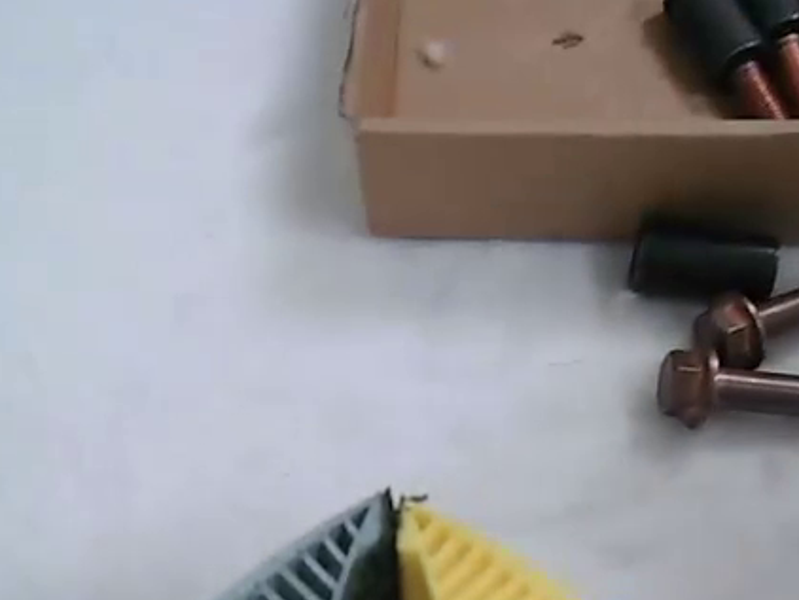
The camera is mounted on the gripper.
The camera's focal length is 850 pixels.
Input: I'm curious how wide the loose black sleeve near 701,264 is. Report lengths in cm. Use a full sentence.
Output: The physical width of the loose black sleeve near 701,264 comes out to 2.4 cm.
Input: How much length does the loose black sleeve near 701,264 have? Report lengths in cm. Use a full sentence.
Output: End to end, the loose black sleeve near 701,264 spans about 4.7 cm.
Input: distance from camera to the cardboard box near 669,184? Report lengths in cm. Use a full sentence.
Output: The distance from the camera to the cardboard box near 669,184 is 28.7 cm.
